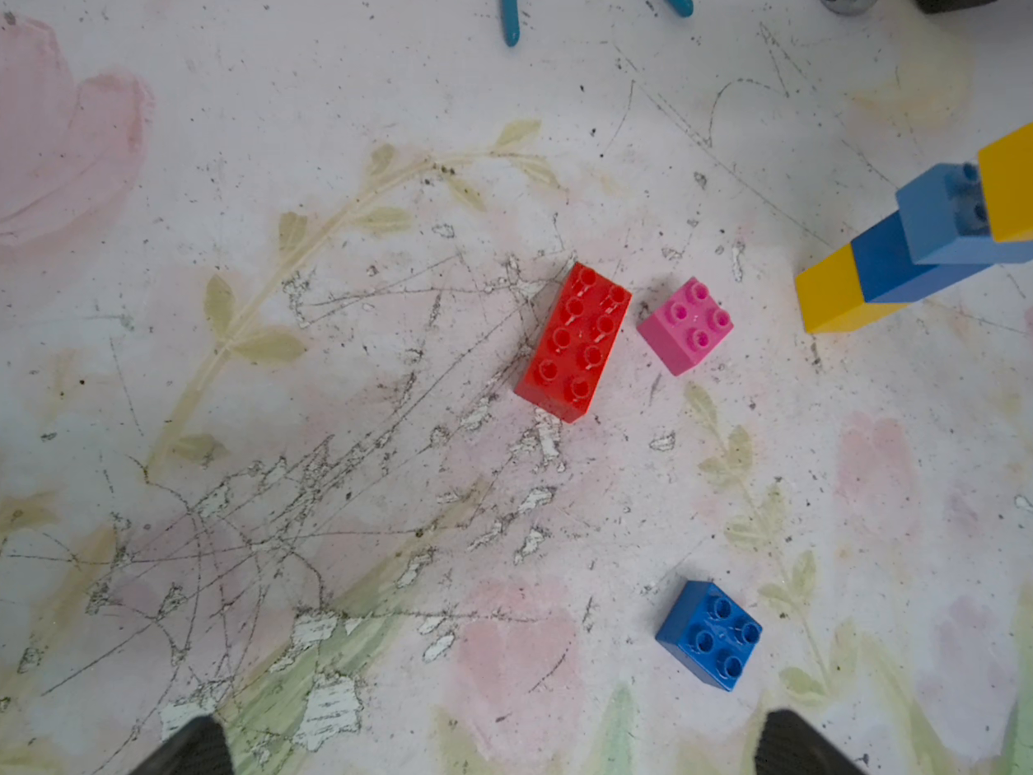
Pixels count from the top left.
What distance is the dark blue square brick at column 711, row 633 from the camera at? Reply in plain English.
Looking through the camera, the dark blue square brick at column 711, row 633 is about 236 mm away.
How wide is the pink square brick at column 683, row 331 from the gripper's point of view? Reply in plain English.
The pink square brick at column 683, row 331 is approximately 37 mm in width.
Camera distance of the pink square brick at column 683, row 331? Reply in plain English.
From the lens, the pink square brick at column 683, row 331 is about 269 mm away.
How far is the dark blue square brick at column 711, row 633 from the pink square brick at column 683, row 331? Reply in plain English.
The dark blue square brick at column 711, row 633 and the pink square brick at column 683, row 331 are 130 mm apart.
